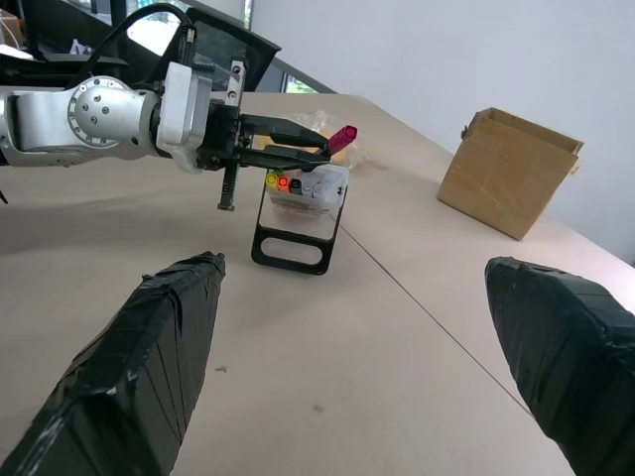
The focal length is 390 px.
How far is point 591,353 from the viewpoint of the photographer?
0.063 metres

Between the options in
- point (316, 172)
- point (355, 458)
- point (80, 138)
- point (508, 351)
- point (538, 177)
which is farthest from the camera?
point (538, 177)

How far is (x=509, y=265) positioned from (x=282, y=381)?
229mm

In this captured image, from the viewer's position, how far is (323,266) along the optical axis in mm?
387

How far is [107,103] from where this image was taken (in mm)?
296

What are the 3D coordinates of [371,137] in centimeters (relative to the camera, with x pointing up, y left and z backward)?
(19.3, -11.3, -74.7)

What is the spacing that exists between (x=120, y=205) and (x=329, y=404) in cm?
29.0

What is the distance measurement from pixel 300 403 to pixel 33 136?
11.17 inches

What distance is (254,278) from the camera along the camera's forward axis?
0.371 metres

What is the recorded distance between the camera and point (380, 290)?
1.303 ft

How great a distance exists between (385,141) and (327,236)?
423mm

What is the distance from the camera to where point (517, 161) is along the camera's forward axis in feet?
1.688

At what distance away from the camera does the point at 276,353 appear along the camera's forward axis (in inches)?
12.07

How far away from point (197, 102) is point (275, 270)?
6.84 inches

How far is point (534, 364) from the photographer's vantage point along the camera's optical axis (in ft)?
0.257

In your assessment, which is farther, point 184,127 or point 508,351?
point 184,127

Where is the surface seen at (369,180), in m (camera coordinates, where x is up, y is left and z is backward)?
(0.088, -0.088, -0.601)

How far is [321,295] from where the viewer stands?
0.374m

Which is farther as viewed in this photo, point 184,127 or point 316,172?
point 316,172

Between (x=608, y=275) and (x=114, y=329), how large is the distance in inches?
24.84

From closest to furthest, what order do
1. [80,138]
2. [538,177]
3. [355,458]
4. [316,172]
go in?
[355,458] → [80,138] → [316,172] → [538,177]

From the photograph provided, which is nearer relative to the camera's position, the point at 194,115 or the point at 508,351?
the point at 508,351

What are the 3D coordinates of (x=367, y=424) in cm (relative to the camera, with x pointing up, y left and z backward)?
(-13.2, -3.9, -27.3)
